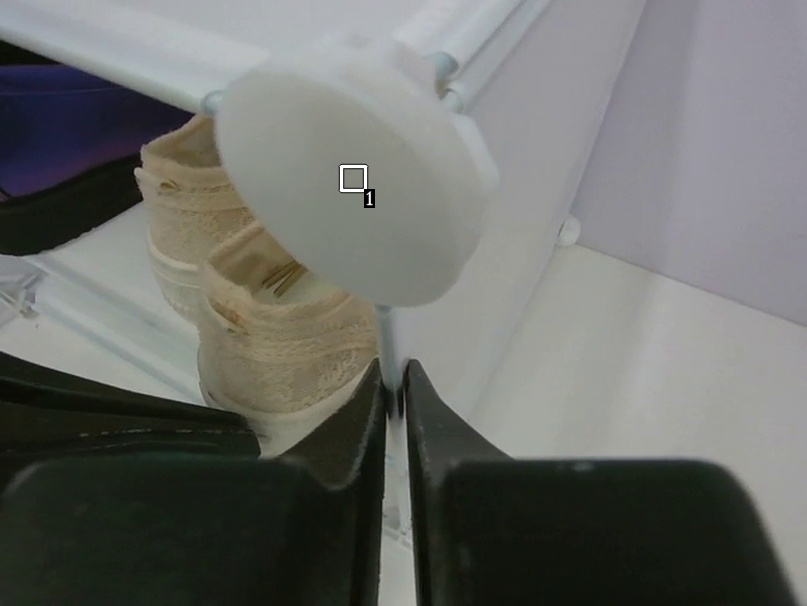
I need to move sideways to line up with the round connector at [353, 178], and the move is 0.5 cm left.
